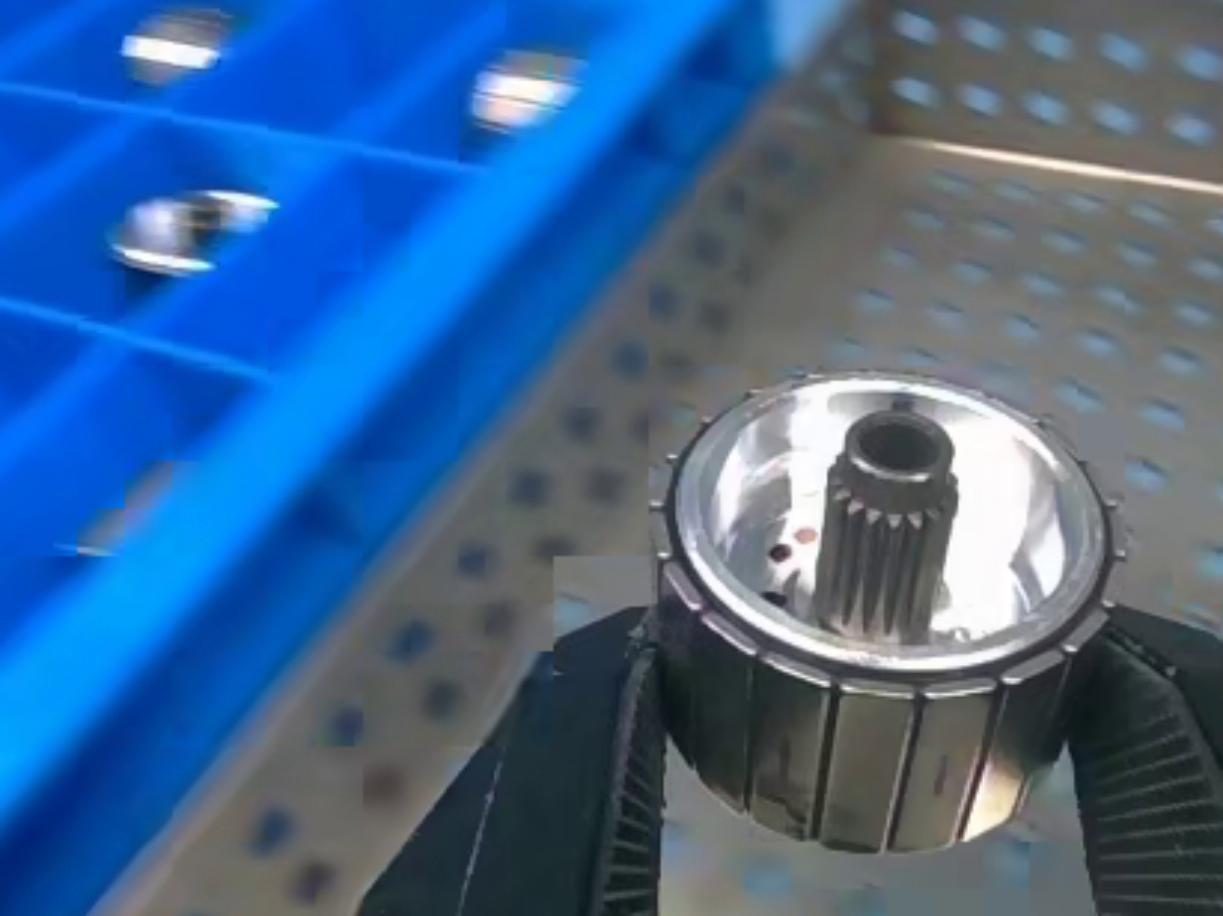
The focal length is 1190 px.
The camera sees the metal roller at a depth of 8.6 centimetres.
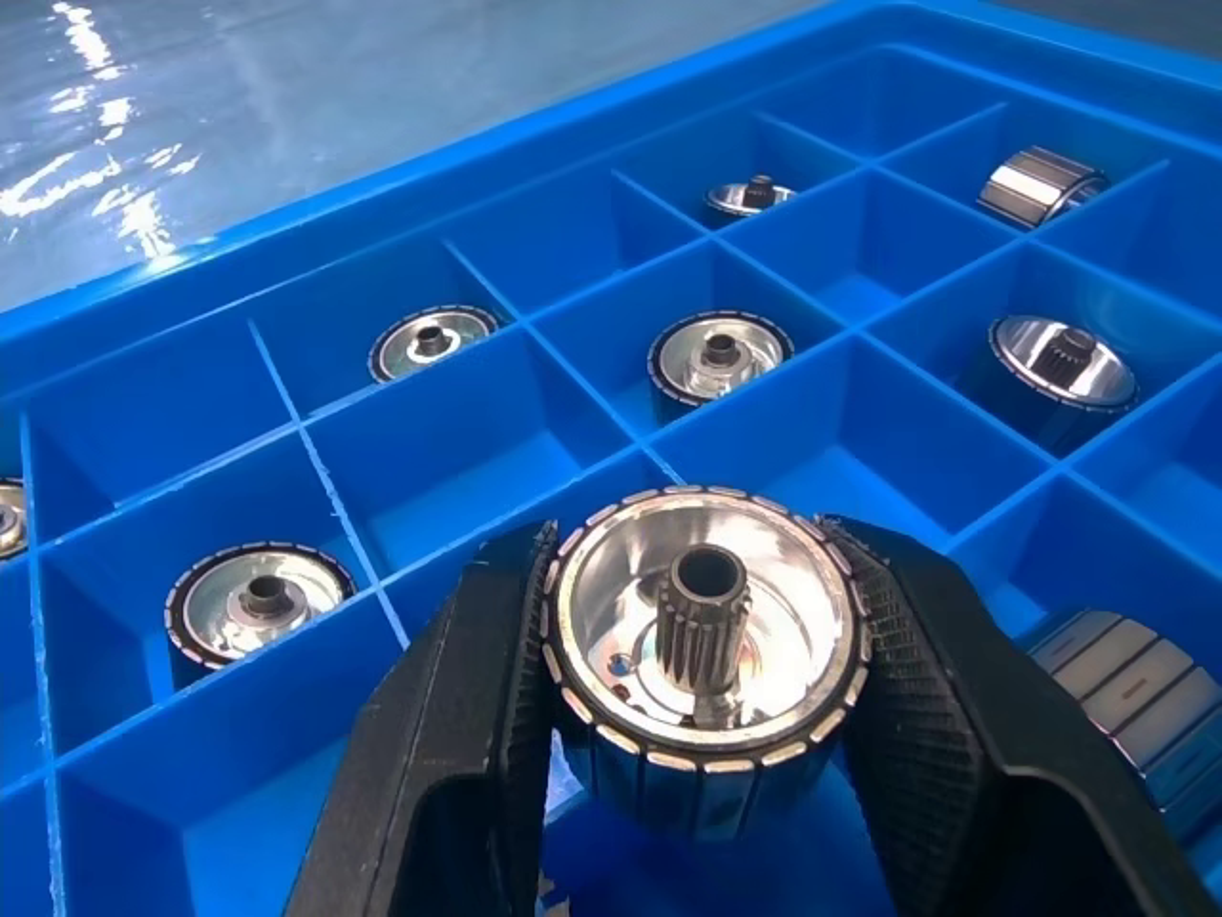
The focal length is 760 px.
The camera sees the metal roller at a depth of 7.4 centimetres.
